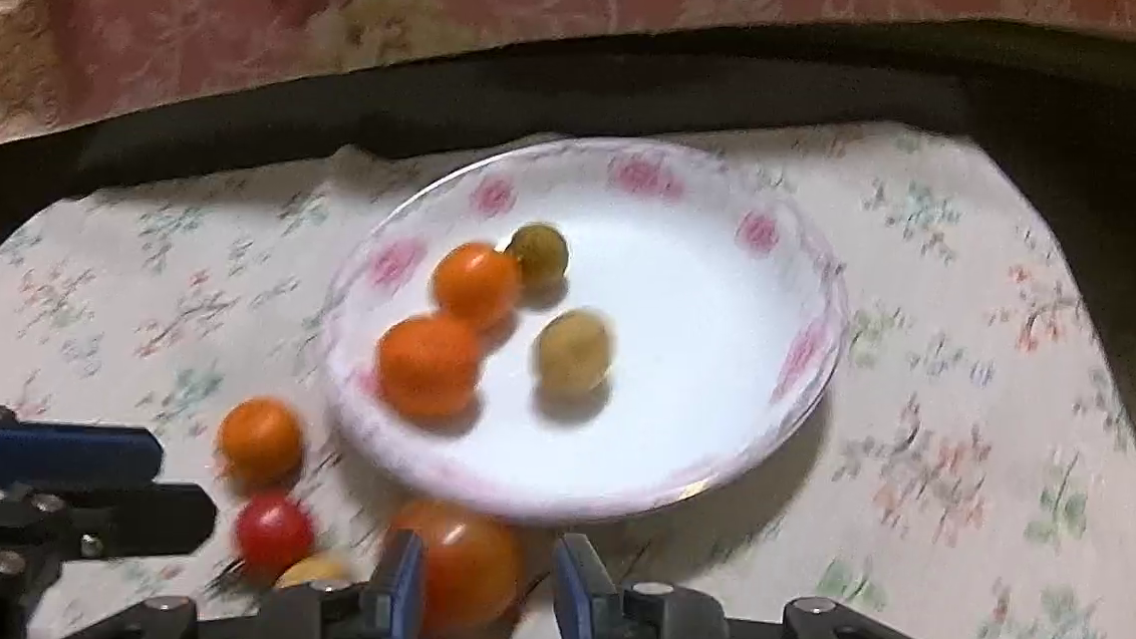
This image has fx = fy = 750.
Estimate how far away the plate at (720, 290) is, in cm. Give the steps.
Real span ≈ 17.9 cm
Opposite edges: (323, 331), (843, 331)
Span in the image = 843 − 323 = 520 px
Depth = focal length × real span / span in the image = 750 × 17.9 / 520 = 25.8 cm
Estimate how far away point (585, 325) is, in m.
0.248
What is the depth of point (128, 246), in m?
0.380
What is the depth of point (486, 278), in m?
0.269
